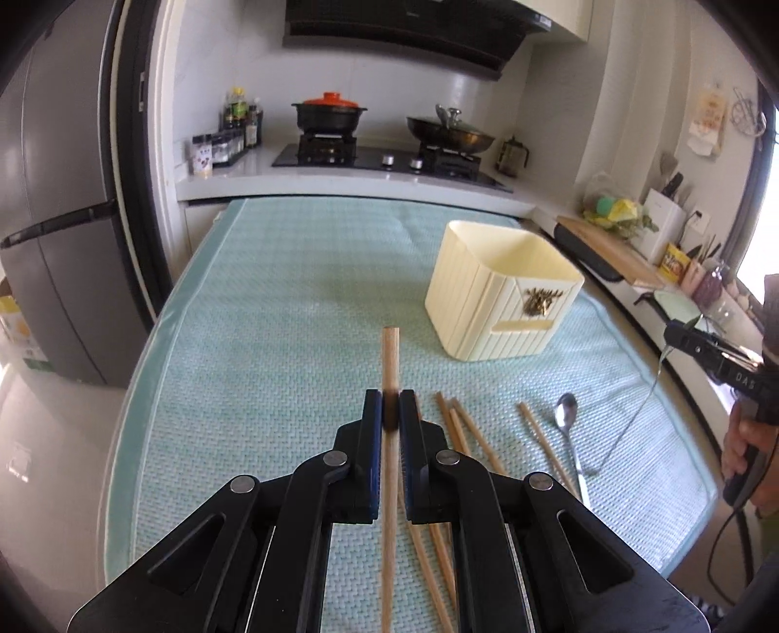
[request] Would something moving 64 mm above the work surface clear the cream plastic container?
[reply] no
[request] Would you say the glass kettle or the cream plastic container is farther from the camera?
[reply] the glass kettle
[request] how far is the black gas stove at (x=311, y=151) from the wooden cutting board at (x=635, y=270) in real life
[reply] approximately 960 mm
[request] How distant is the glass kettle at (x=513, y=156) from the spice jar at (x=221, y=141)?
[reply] approximately 1145 mm
